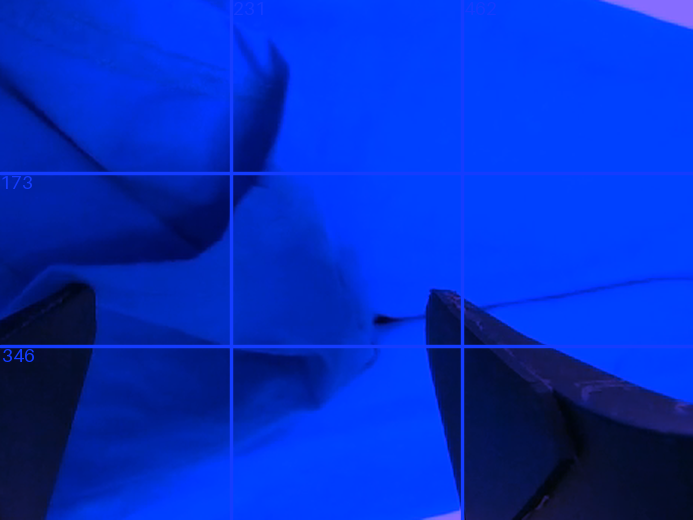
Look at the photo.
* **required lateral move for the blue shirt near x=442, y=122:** right
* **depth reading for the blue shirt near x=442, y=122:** 18 centimeters
